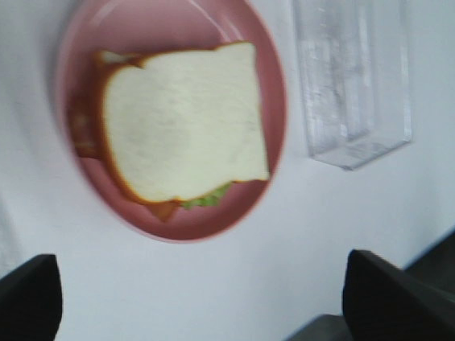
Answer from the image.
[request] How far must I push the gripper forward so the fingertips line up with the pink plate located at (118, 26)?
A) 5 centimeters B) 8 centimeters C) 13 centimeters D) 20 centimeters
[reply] D)
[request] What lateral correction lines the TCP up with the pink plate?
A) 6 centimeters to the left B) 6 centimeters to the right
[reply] A)
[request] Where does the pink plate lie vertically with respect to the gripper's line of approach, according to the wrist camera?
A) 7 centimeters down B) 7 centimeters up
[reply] B)
